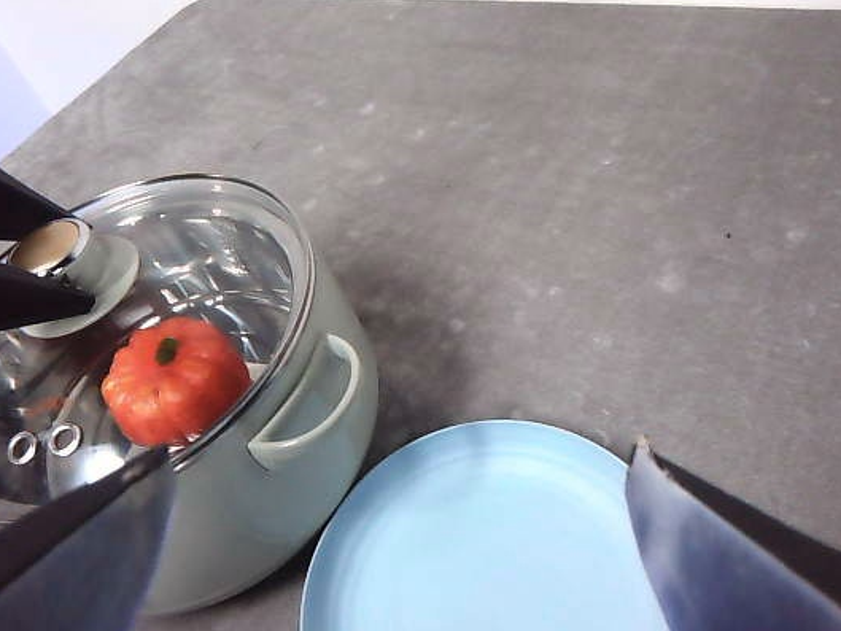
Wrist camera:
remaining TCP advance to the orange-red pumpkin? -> 246 millimetres
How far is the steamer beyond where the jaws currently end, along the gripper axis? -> 188 millimetres
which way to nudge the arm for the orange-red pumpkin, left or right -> left
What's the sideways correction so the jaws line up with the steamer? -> left by 59 millimetres
